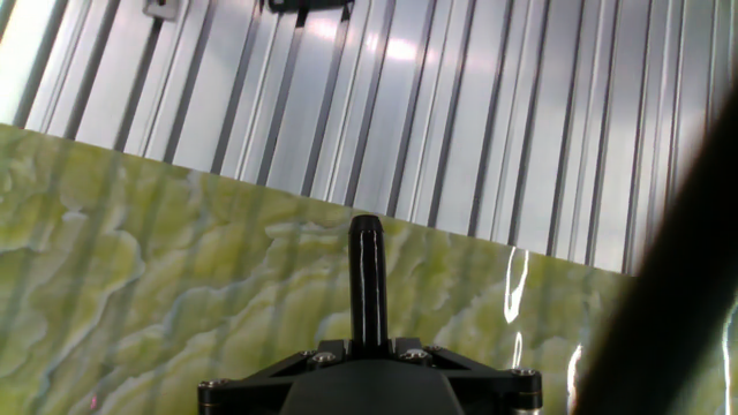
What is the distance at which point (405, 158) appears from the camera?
0.490 meters

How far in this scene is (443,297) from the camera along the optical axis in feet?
1.548

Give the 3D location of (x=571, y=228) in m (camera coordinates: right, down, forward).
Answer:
(0.193, 0.013, 0.508)

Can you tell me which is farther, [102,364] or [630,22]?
[630,22]

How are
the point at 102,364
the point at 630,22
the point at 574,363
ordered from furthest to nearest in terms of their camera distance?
the point at 630,22
the point at 574,363
the point at 102,364

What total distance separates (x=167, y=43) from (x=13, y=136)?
0.487 feet

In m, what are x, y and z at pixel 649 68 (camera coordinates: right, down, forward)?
(0.294, -0.156, 0.556)

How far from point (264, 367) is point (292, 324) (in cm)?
4.1

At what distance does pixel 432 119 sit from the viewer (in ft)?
1.644

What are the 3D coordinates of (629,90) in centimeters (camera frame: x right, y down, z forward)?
(26.7, -13.0, 54.7)

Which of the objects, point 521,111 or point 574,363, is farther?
point 521,111

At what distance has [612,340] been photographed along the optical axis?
495 millimetres

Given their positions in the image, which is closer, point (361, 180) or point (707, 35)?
point (361, 180)

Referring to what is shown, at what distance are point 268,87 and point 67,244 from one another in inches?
8.41

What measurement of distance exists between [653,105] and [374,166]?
30.8 centimetres

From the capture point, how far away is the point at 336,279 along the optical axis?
457mm

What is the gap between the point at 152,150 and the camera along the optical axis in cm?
44.9

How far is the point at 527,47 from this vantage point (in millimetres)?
533

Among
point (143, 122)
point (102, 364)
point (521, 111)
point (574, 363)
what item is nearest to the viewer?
point (102, 364)

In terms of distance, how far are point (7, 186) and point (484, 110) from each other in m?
0.423

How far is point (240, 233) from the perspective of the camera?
449 millimetres

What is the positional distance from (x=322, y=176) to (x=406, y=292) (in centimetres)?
12.9

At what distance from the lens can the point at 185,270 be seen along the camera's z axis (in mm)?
435
